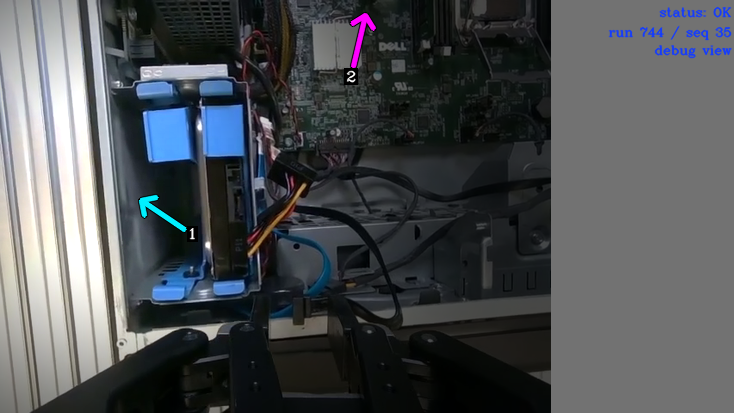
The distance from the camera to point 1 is 21.2cm.
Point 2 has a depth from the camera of 31.1cm.
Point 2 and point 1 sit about 26.0cm from each other.
